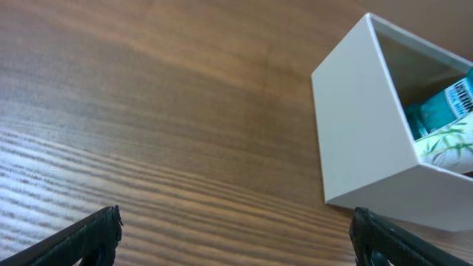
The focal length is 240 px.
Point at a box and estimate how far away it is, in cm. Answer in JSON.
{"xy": [372, 77], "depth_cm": 22.2}
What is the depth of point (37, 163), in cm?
17.0
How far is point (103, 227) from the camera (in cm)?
8.4
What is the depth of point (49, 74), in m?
0.21
